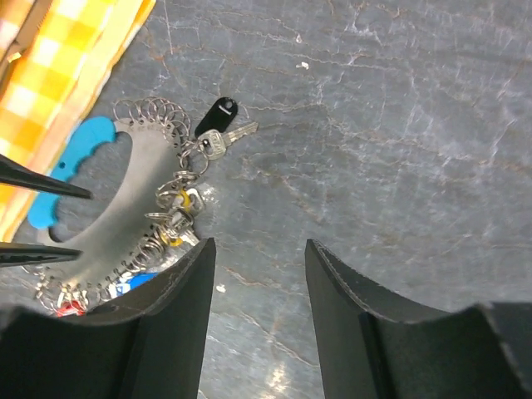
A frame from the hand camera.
The side-to-side move that centers the gripper on the small silvery key at (214, 141) is 4.0 centimetres to the left.
The side-to-side move that centers the gripper on the black tag at (222, 112) is 3.4 centimetres to the left.
